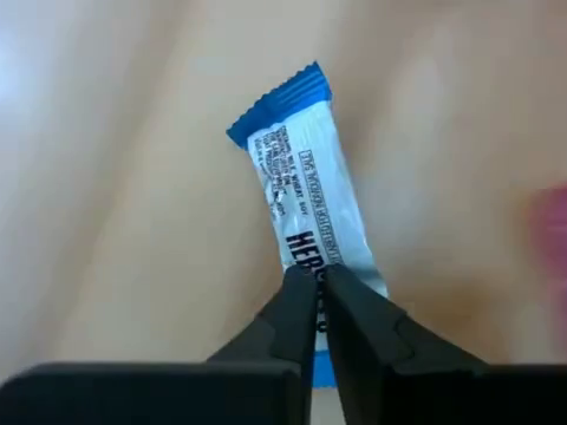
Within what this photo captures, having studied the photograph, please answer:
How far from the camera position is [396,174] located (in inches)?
4.56

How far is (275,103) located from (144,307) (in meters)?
0.074

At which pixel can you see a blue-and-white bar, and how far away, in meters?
(310, 177), 0.103 meters

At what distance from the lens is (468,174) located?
11.4 centimetres

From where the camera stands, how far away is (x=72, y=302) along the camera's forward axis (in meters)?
0.122

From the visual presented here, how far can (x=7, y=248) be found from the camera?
0.124m

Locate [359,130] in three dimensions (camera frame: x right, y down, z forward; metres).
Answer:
(0.023, -0.025, 0.117)

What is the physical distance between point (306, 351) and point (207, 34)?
103mm

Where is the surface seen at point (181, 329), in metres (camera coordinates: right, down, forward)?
(-0.032, 0.037, 0.119)

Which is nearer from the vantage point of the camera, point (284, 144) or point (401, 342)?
point (401, 342)

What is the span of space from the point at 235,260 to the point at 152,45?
0.243ft

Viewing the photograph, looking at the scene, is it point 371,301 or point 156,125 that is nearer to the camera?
point 371,301

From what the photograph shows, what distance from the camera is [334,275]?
0.321 feet

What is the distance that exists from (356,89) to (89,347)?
0.383ft

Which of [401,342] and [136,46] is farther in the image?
[136,46]

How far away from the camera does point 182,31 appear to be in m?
0.123

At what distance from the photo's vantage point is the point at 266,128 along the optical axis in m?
0.108

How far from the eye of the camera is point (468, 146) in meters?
0.115
